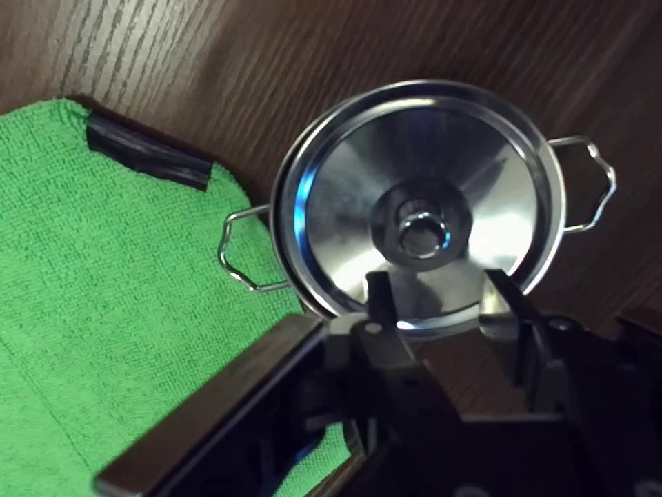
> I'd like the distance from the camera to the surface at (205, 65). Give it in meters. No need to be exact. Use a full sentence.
The distance between the lens and the surface at (205, 65) is 0.19 metres.
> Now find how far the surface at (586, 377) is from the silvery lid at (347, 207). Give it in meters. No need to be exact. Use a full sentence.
The distance separating the silvery lid at (347, 207) and the surface at (586, 377) is roughly 0.10 metres.
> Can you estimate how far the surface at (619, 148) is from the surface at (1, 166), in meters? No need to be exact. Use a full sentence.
The distance of the surface at (1, 166) from the surface at (619, 148) is about 0.25 metres.
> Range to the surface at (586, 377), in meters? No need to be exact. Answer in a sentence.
The distance from the camera to the surface at (586, 377) comes out to 0.10 metres.
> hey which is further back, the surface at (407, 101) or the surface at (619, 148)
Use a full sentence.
Of the surface at (407, 101) and the surface at (619, 148), the more distant from the viewpoint is the surface at (619, 148).
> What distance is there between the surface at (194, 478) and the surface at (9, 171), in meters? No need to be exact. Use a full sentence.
The surface at (194, 478) and the surface at (9, 171) sit about 0.19 metres from each other.
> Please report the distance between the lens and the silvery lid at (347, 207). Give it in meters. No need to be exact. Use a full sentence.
Measured from the camera, the silvery lid at (347, 207) is 0.18 metres away.
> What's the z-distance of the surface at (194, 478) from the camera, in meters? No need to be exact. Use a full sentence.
The z-distance from the camera to the surface at (194, 478) is 0.08 metres.
